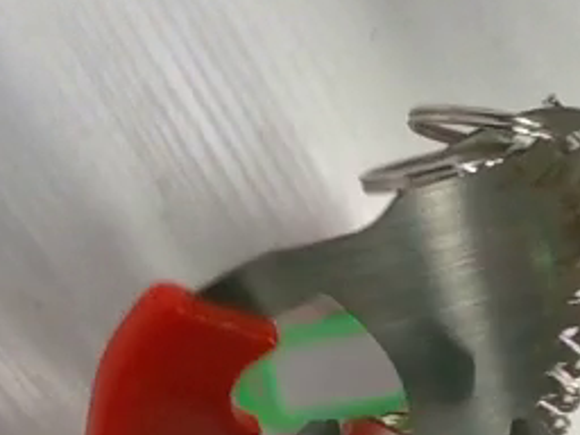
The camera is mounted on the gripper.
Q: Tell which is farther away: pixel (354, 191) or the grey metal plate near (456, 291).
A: pixel (354, 191)
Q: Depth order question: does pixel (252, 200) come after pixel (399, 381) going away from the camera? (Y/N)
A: Y
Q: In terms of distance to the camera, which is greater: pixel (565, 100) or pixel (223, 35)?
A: pixel (565, 100)
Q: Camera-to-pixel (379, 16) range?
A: 24.8 cm
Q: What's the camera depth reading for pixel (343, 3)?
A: 24.1 cm
